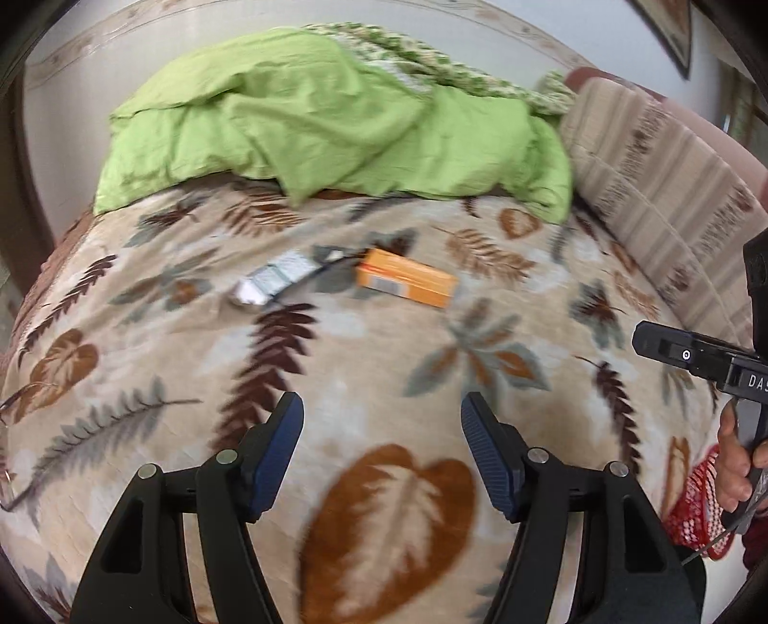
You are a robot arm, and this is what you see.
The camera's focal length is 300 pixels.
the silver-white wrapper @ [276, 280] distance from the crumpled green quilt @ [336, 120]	309 mm
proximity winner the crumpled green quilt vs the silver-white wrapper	The silver-white wrapper
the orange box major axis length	108 mm
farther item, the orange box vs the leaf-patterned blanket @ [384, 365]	The orange box
